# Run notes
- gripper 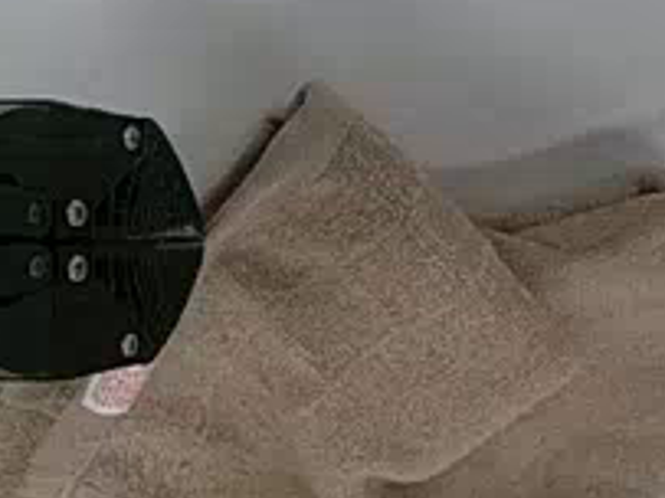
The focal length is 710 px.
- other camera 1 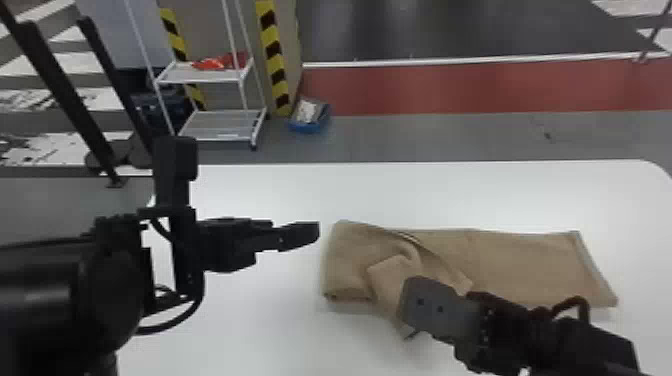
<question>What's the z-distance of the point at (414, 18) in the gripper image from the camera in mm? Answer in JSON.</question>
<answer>{"answer_mm": 231}</answer>
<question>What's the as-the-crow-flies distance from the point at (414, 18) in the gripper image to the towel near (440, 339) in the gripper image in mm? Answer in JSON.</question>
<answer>{"answer_mm": 108}</answer>
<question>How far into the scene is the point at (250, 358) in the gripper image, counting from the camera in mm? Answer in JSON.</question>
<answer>{"answer_mm": 253}</answer>
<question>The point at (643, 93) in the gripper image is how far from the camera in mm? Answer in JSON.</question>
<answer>{"answer_mm": 255}</answer>
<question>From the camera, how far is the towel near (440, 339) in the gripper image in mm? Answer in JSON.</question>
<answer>{"answer_mm": 243}</answer>
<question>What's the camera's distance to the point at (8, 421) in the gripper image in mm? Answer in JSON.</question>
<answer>{"answer_mm": 265}</answer>
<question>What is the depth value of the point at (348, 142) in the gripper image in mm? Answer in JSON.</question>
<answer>{"answer_mm": 218}</answer>
